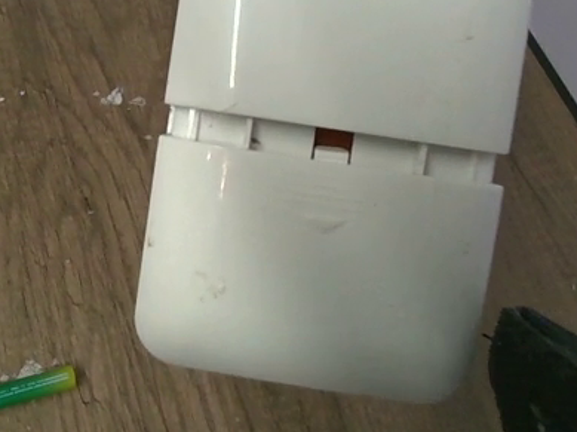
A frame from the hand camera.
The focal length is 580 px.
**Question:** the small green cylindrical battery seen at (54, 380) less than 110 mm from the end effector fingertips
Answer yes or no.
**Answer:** no

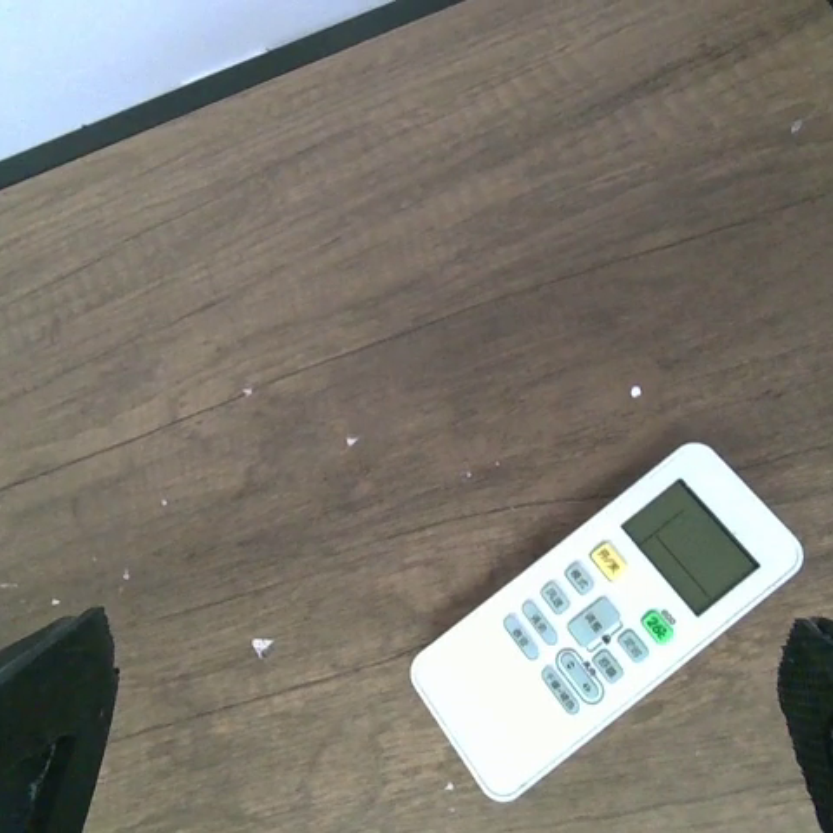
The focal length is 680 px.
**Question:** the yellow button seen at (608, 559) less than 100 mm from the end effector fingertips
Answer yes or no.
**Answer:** no

